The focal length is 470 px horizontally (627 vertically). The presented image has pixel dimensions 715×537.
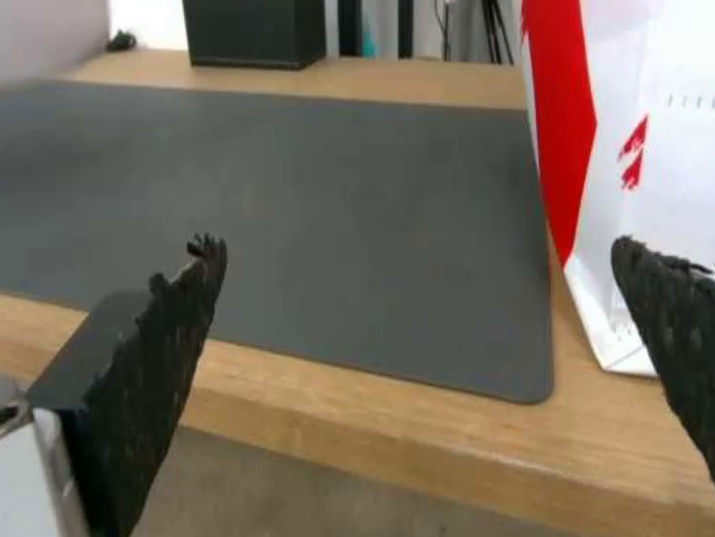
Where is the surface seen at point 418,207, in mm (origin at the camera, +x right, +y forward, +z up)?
(50, 385, 37)

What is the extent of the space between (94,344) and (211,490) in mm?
1312

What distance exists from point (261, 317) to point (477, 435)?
0.14 meters

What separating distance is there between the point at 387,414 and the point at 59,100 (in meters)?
0.64

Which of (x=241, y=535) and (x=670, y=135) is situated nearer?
(x=670, y=135)

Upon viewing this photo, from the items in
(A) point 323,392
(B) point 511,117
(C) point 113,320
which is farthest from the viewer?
(B) point 511,117

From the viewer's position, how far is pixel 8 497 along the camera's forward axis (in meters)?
0.07

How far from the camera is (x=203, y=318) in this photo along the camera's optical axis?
4.86 inches

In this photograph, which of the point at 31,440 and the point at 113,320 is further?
the point at 113,320

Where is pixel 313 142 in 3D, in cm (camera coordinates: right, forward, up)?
(-4.5, 49.9, 9.9)

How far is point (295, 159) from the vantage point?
0.47m

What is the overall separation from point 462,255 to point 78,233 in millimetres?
290

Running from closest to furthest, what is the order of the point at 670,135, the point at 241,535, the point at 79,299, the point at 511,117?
the point at 670,135
the point at 79,299
the point at 511,117
the point at 241,535

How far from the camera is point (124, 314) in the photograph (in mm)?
98

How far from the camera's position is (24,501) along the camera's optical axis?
6.8 cm

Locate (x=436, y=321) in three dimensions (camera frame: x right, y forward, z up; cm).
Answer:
(4.8, 28.3, -2.4)

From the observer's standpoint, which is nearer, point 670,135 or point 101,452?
point 101,452

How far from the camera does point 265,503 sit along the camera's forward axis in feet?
4.07

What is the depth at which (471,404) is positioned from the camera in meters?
0.24

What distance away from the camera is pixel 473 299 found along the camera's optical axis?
29.6 centimetres

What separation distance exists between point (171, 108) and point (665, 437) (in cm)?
59.0

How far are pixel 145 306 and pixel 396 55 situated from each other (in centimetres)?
147.3

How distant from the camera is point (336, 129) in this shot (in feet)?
1.73
